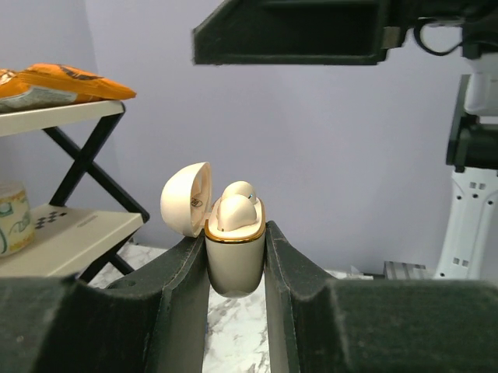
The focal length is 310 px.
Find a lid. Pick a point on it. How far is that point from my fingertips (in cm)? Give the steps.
Where the fingertips would meet: at (238, 228), depth ≈ 14.9 cm
Lid: at (185, 197), depth ≈ 10.3 cm
Ahead = object depth - fingertip depth = 10.3 - 14.9 = -4.6 cm
Right of the fingertips ≈ -1.6 cm
Down from the fingertips ≈ -1.6 cm
Straight-line distance = √(ahead² + right² + down²) = √((-4.6)² + (-1.6)² + (-1.6)²) = 5.1 cm
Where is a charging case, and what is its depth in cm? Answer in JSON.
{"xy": [236, 252], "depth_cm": 10.4}
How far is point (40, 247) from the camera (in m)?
0.47
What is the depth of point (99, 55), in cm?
77.9
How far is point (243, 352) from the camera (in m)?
0.54
